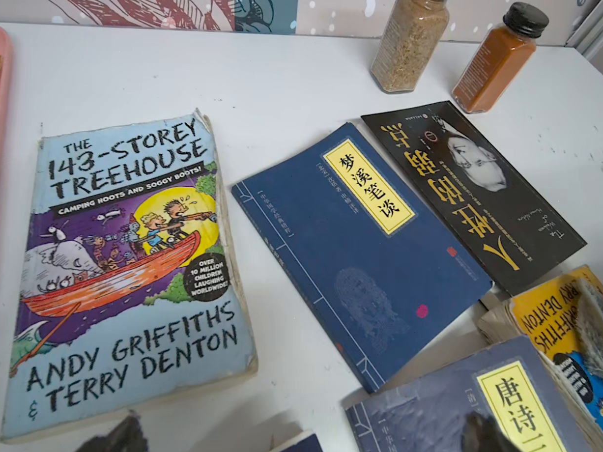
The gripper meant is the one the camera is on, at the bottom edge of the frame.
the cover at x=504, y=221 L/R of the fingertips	right
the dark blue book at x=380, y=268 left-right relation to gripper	right
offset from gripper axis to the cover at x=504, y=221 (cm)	right: 20.3, then down: 4.0
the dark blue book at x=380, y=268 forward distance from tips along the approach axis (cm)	17.0
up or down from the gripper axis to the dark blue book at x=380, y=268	down
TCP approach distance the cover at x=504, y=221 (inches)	9.3
